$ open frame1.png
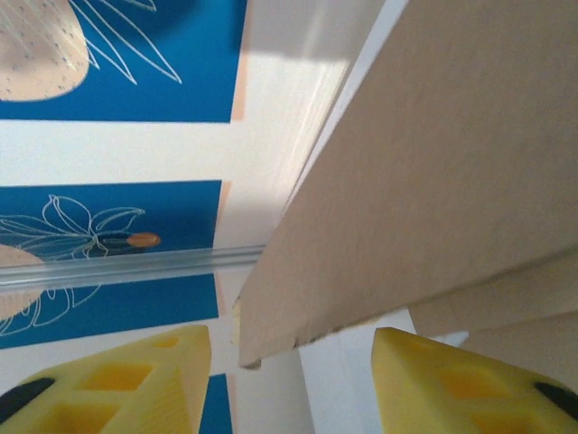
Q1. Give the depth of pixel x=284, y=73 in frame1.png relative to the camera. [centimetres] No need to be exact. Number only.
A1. 40

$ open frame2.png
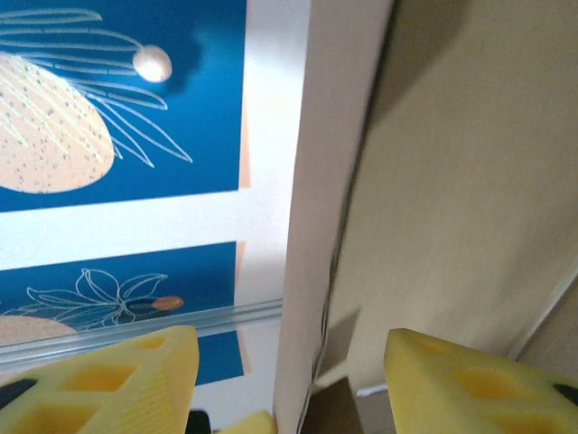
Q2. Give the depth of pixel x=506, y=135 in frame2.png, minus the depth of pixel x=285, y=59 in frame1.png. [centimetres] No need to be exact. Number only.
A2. -27

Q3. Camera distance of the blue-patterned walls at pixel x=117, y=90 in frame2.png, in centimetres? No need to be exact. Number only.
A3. 35

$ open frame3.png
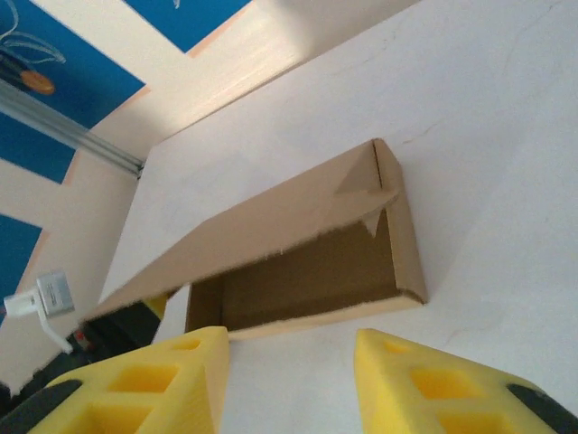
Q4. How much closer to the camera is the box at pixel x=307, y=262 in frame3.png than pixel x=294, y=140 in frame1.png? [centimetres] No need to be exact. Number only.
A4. 9

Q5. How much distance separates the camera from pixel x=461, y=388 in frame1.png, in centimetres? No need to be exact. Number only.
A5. 7

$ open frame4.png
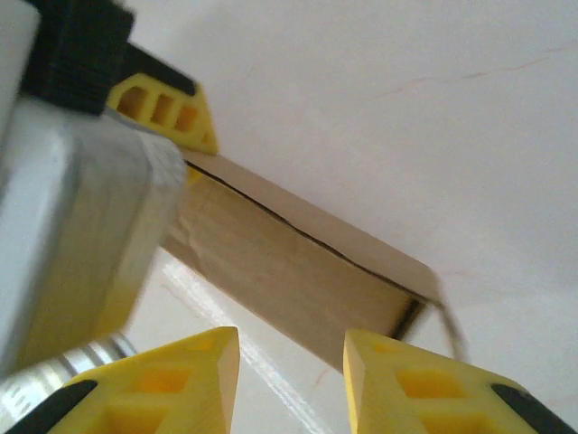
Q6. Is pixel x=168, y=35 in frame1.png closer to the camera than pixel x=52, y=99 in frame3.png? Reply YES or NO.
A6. YES

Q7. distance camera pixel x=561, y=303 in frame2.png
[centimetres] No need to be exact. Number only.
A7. 19

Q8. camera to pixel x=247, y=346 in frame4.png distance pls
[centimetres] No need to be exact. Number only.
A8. 32

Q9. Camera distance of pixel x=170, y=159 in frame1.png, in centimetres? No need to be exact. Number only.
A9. 49

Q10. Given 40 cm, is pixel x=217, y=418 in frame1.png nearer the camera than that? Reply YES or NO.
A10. NO

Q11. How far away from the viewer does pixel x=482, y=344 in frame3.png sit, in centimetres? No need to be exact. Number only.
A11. 27

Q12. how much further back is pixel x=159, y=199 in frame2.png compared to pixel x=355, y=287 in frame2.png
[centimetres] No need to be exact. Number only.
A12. 34

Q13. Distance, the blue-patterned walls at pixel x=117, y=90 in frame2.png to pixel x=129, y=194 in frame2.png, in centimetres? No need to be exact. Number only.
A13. 15

